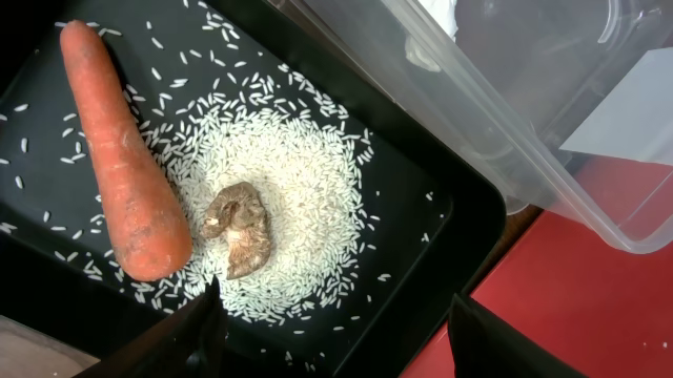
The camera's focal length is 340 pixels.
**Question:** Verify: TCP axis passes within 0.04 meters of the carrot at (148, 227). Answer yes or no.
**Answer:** no

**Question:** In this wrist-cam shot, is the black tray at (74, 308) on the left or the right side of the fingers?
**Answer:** left

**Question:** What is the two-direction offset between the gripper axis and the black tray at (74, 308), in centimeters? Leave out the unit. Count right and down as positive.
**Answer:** -13, 6

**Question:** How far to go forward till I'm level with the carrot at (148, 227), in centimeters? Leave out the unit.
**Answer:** 6

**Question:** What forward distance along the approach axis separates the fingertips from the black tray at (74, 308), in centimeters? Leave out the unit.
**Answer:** 6

